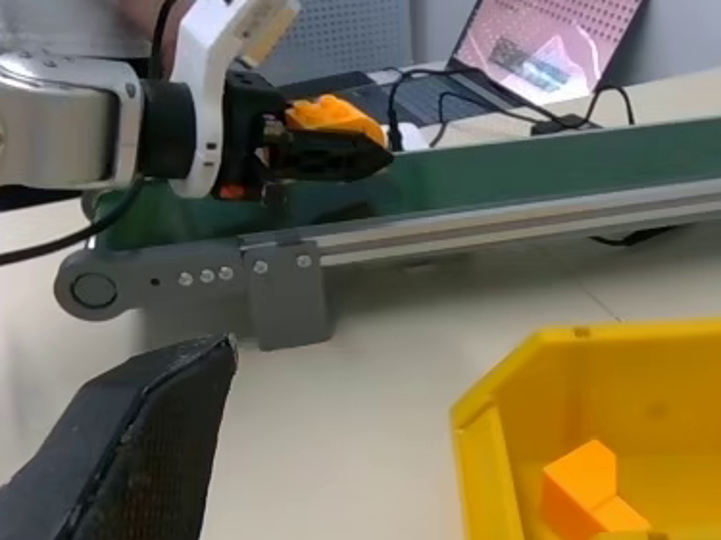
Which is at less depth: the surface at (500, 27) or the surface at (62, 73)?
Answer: The surface at (62, 73).
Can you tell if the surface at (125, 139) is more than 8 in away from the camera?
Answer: Yes.
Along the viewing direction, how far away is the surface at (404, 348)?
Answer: Approximately 17.6 in.
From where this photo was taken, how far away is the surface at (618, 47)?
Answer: Approximately 42.7 in.
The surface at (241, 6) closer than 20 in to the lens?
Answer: Yes.
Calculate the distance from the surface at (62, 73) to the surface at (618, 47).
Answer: Approximately 36.4 in.
